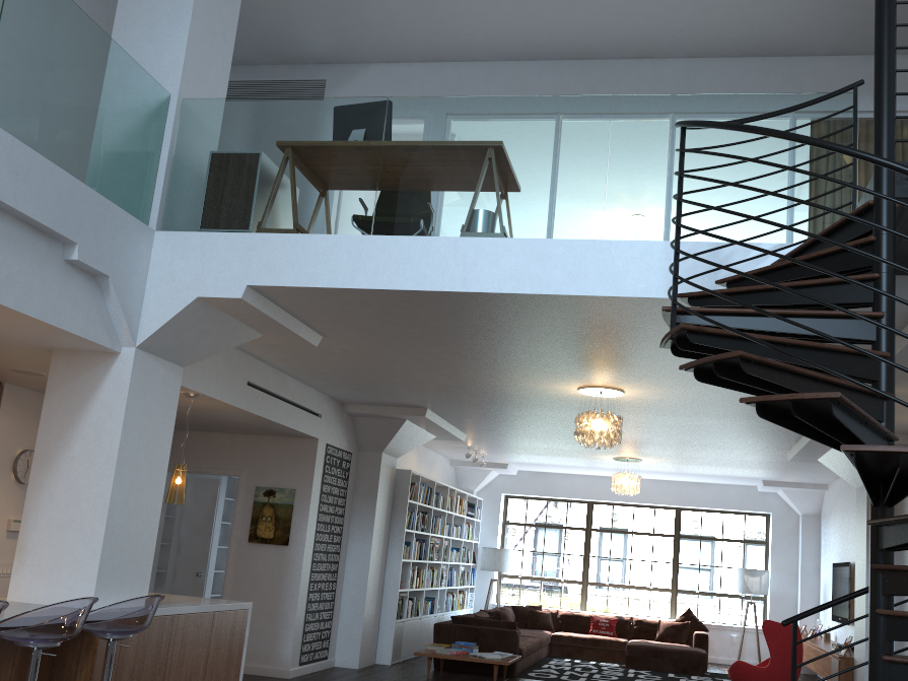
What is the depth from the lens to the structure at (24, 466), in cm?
790.8
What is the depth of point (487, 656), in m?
10.350
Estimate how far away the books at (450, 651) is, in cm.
1045.1
